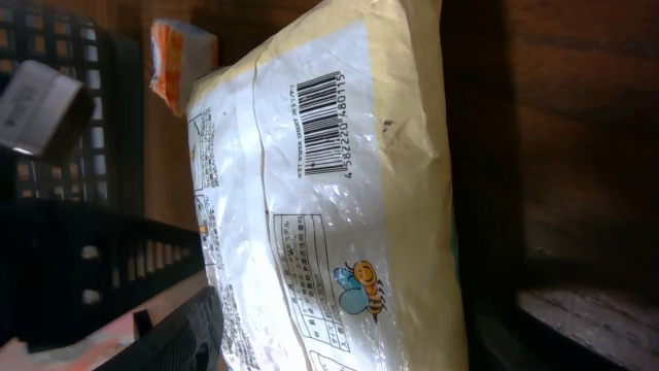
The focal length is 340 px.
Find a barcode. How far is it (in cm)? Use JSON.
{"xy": [319, 94], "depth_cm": 8.1}
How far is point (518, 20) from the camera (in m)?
0.078
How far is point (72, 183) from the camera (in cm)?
40.1
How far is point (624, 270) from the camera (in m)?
0.067
